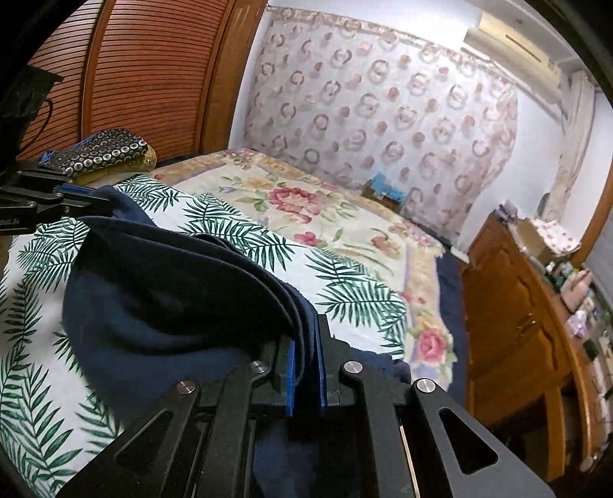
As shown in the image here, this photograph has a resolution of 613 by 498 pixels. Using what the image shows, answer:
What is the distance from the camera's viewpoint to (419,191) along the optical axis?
1610 mm

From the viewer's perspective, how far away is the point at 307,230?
850 millimetres

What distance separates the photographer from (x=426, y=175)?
1.537m

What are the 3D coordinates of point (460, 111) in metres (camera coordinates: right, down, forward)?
(1.102, -1.077, 1.178)

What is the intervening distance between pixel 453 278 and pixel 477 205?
3.319 feet

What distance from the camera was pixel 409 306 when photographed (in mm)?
689

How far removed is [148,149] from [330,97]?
1.645m

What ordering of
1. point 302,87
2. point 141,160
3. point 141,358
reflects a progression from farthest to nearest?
point 302,87 > point 141,160 > point 141,358

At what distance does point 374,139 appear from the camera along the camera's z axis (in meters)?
1.562

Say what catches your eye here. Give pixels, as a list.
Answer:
- wooden louvred door [134, 69]

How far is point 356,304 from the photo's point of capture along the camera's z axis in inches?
9.79

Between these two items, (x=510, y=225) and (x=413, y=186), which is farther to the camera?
(x=413, y=186)

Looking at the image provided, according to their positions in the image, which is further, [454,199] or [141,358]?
[454,199]

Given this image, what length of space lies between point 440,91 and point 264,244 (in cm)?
180.4

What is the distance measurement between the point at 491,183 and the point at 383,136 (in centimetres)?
92.1

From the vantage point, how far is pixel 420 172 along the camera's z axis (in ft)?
5.073

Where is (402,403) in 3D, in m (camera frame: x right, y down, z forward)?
(0.032, 0.046, 0.064)

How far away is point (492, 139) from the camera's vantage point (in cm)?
115.9
